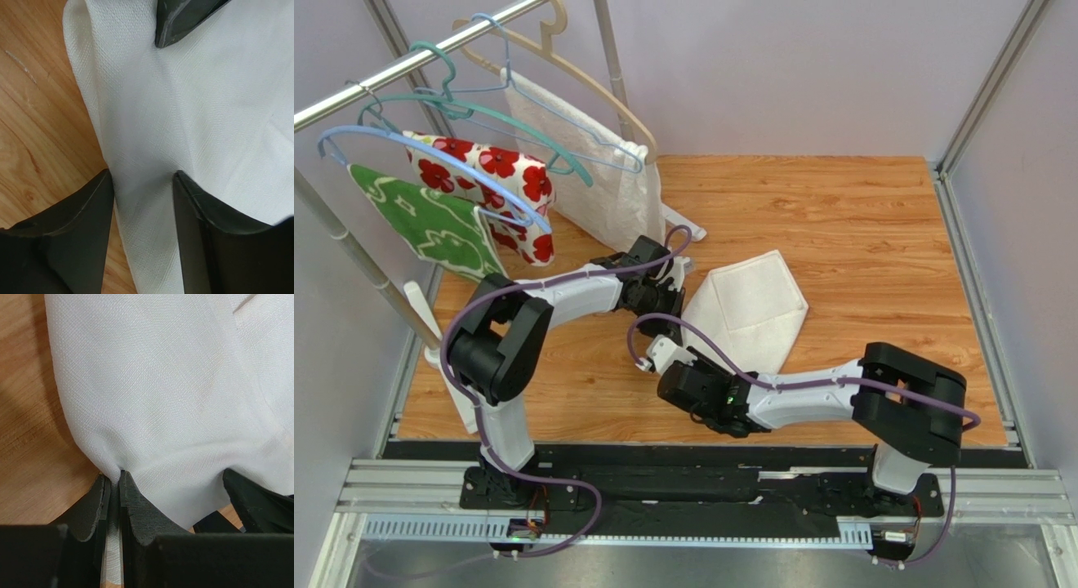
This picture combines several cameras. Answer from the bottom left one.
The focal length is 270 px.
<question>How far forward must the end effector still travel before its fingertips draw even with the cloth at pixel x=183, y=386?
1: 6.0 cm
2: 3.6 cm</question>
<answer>2</answer>
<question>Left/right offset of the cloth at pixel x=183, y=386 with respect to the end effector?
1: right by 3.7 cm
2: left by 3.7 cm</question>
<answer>1</answer>
